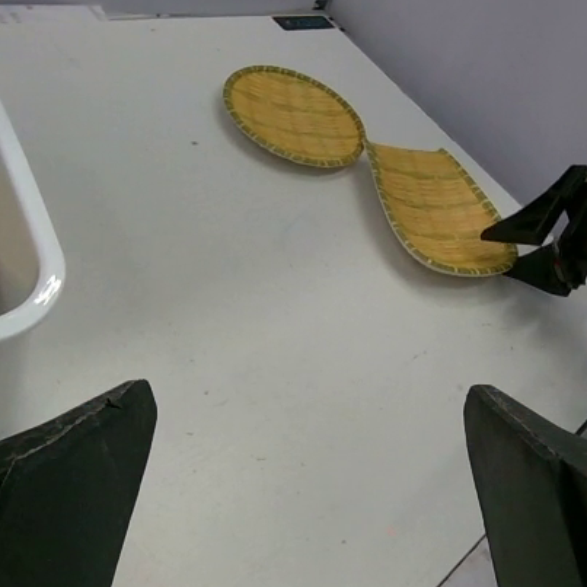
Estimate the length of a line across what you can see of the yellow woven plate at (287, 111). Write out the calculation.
Actual size ≈ 17.8 cm
Edge pixels: (226, 82), (361, 150)
Apparent size = √((361 - 226)² + (150 - 82)²) = 151 px
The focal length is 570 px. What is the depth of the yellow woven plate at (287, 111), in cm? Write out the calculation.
Depth = focal length × actual size / apparent size = 570 × 17.8 / 151 = 67.2 cm
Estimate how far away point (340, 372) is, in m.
0.512
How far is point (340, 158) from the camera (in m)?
0.671
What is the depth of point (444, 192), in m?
0.706
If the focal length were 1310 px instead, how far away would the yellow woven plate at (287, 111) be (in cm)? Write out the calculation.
Depth = focal length × actual size / apparent size = 1310 × 17.8 / 151 = 154.4 cm
